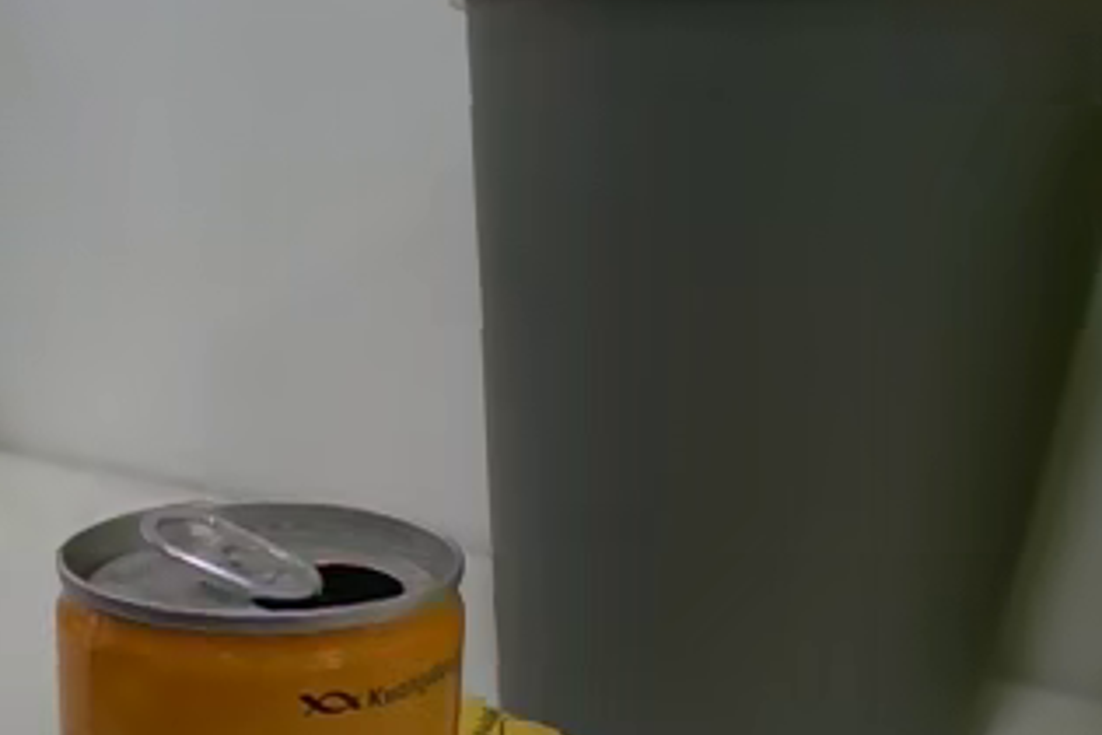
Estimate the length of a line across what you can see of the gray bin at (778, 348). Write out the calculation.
Physical span ≈ 16.2 cm
Edges: (488, 388), (1061, 388)
Apparent span = 1061 - 488 = 573 px
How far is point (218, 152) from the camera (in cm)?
67.1
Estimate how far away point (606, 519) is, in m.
0.390
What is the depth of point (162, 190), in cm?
69.7
